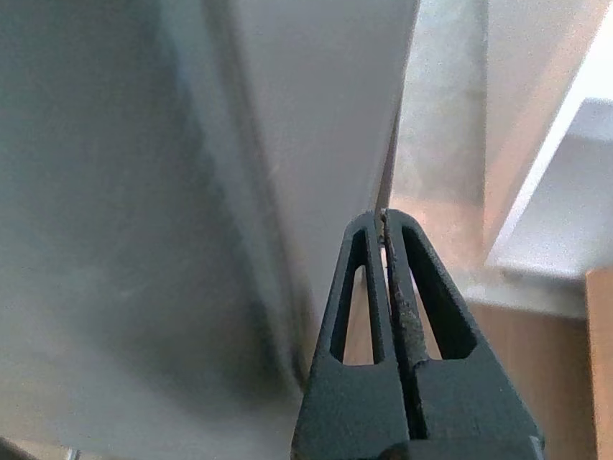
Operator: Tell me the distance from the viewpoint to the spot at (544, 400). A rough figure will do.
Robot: about 714 mm
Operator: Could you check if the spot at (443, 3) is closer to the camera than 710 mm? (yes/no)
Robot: no
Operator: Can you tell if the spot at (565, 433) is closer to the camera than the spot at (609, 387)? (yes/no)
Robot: no
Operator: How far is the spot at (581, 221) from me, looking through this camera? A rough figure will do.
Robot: about 766 mm
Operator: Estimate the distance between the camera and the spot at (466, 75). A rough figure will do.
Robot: about 1222 mm
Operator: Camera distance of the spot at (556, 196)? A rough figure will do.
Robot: about 803 mm
